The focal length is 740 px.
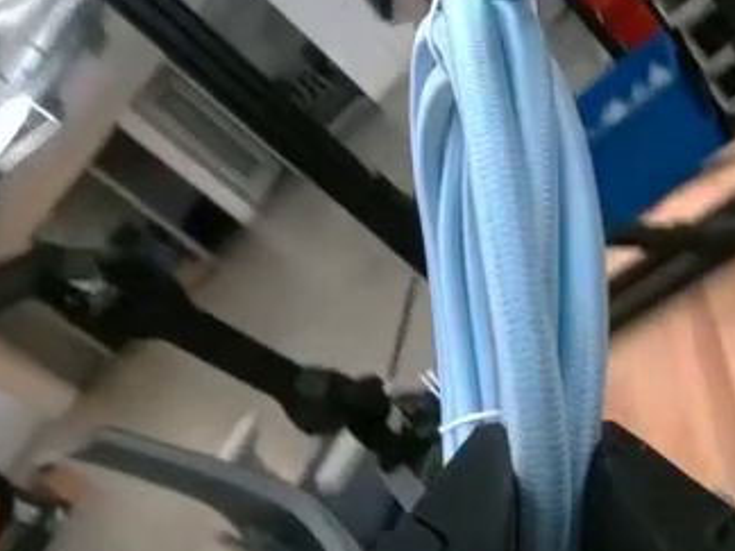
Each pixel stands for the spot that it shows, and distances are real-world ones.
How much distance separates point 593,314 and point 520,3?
4.8 centimetres

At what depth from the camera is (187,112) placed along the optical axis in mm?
6028

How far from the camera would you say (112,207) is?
19.918 ft

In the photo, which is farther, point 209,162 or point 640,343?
point 209,162

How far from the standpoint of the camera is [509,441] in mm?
95

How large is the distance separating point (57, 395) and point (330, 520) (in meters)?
4.877

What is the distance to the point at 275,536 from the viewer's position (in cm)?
154.6

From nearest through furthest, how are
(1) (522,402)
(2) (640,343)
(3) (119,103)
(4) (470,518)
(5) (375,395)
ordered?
(4) (470,518), (1) (522,402), (2) (640,343), (5) (375,395), (3) (119,103)

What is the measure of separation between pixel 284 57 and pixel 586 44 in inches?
138.61

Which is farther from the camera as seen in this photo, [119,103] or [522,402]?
[119,103]

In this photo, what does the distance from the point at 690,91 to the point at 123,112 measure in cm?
464.9

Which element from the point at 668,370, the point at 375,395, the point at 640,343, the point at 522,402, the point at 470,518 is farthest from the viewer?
the point at 375,395

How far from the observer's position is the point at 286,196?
6.660 m

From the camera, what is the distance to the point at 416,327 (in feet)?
11.219

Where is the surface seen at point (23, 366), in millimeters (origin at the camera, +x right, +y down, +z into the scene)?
(-2481, 679, 5703)

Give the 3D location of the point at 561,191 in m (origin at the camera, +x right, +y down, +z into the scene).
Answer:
(0.028, -0.012, 0.105)

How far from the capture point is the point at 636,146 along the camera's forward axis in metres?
2.263

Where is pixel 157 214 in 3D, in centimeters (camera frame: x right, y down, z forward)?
(-163.3, -47.2, 615.8)

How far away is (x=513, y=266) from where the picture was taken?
99mm

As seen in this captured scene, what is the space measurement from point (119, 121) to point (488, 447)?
6128 mm

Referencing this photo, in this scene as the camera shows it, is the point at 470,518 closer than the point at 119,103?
Yes

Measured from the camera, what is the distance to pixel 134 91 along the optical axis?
19.043 feet

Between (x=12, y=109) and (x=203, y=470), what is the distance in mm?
4489
